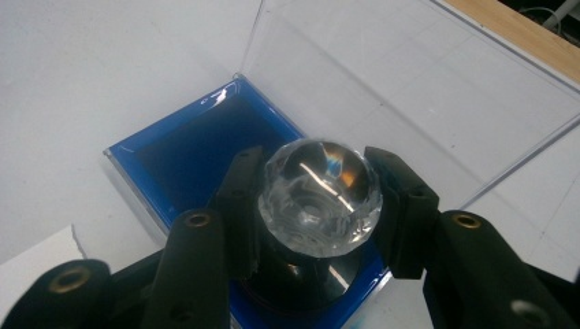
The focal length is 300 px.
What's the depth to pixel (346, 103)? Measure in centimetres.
~20.2 cm
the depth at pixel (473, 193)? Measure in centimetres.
~17.8 cm
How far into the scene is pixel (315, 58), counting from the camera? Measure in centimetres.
~22.0 cm
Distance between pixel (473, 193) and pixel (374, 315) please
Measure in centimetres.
~9.8 cm
